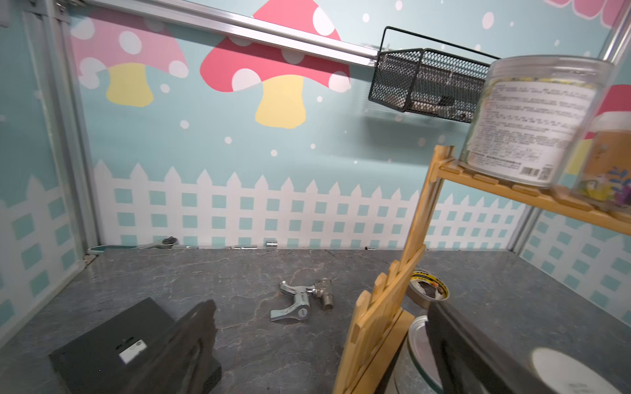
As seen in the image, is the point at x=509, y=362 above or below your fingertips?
Below.
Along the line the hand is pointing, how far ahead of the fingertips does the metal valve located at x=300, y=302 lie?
About 18.1 centimetres.
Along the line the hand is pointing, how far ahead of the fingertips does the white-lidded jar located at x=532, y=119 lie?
About 12.0 centimetres.
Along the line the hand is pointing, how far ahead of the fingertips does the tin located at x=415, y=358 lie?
About 4.1 centimetres.
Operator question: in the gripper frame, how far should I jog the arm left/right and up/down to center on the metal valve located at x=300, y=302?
2.9 centimetres left; 22.6 centimetres down.
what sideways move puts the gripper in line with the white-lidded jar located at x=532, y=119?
17.2 centimetres right.
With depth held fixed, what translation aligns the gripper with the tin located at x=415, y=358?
8.0 centimetres right; 10.9 centimetres down.
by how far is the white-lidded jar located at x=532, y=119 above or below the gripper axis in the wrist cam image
5.6 centimetres up.
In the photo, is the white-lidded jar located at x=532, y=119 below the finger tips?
No.
